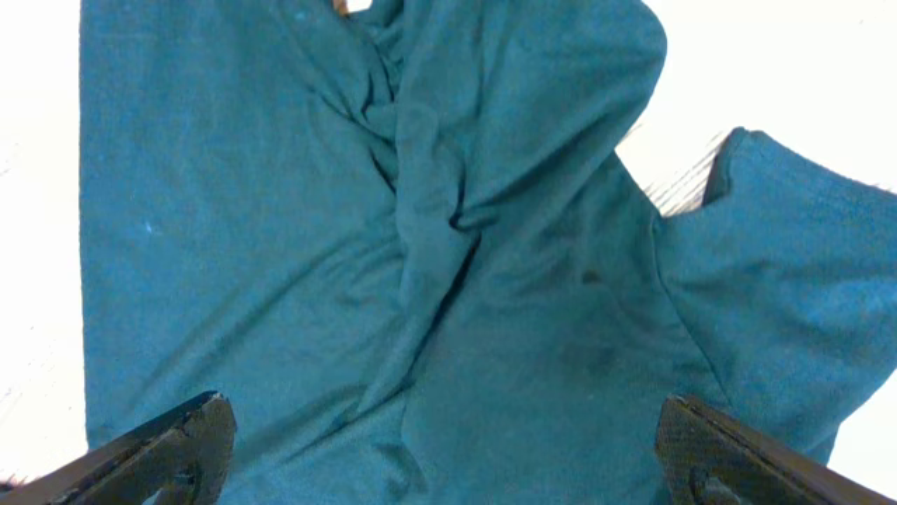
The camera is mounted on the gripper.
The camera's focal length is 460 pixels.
The garment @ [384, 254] — left of the gripper or not? (yes/no)
Answer:
yes
In gripper-forward terms, how far away is the garment from the tips, in centimetres? A rough figure will do. Number only.
Answer:
18
